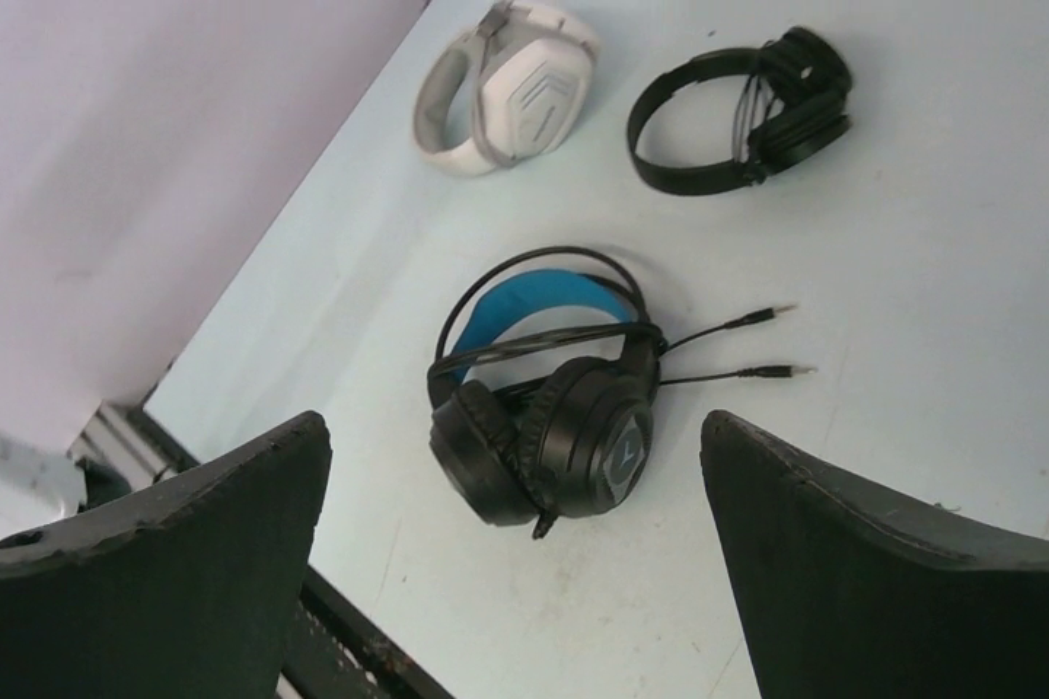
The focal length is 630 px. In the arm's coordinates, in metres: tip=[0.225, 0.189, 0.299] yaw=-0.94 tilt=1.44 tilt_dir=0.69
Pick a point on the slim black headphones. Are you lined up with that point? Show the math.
Slim black headphones: at (799, 79)
Spot straight below the gripper: (735, 602)
Offset right in the picture ≈ 0.118 m
Offset up in the picture ≈ 0.333 m
Picture right, in the arm's axes = (cos(yaw), sin(yaw)) = (cos(-0.94), sin(-0.94)) = (0.590, -0.808)
Picture up, in the arm's axes = (-sin(yaw), cos(yaw)) = (0.808, 0.590)
Move = offset right · picture right + offset up · picture up = 0.118 · (0.590, -0.808) + 0.333 · (0.808, 0.590) = (0.339, 0.101) m
Target = tip + move = (0.225, 0.189) + (0.339, 0.101) = (0.564, 0.290) m
Distance to move = √(0.339² + 0.101²) = 0.354 m
Lined up (within 0.02 m)? 0.354 ≥ 0.02, so no
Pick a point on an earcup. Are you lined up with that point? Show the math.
Earcup: at (538, 476)
Spot straight below the gripper: (735, 602)
Offset right in the picture ≈ -0.084 m
Offset up in the picture ≈ 0.064 m
Picture right, in the arm's axes = (cos(yaw), sin(yaw)) = (cos(-0.94), sin(-0.94)) = (0.590, -0.808)
Picture up, in the arm's axes = (-sin(yaw), cos(yaw)) = (0.808, 0.590)
Move = offset right · picture right + offset up · picture up = -0.084 · (0.590, -0.808) + 0.064 · (0.808, 0.590) = (0.002, 0.106) m
Target = tip + move = (0.225, 0.189) + (0.002, 0.106) = (0.227, 0.295) m
Distance to move = √(0.002² + 0.106²) = 0.106 m
Lined up (within 0.02 m)? 0.106 ≥ 0.02, so no
